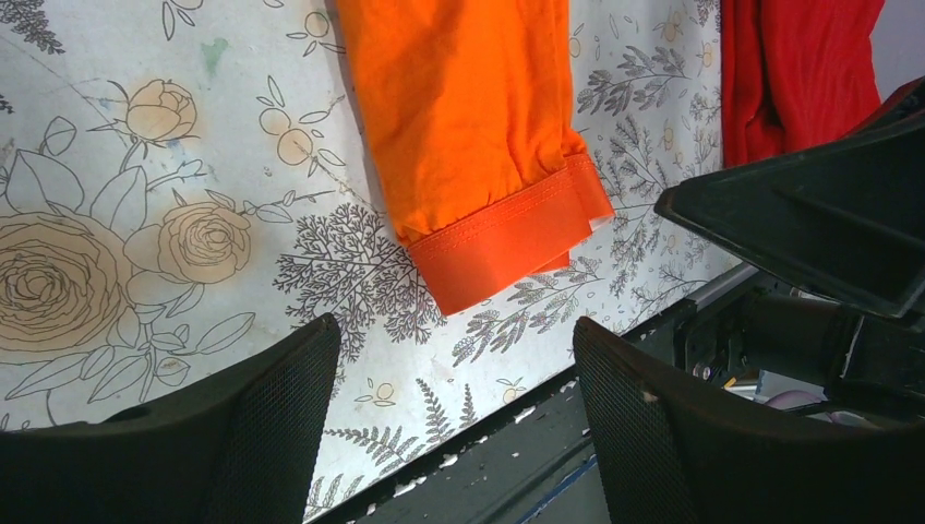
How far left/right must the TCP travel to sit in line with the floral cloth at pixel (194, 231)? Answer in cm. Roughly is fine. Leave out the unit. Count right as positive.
-8

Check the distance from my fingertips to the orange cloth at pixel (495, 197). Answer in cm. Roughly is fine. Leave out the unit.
6

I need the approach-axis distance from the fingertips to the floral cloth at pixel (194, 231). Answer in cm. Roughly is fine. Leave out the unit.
2

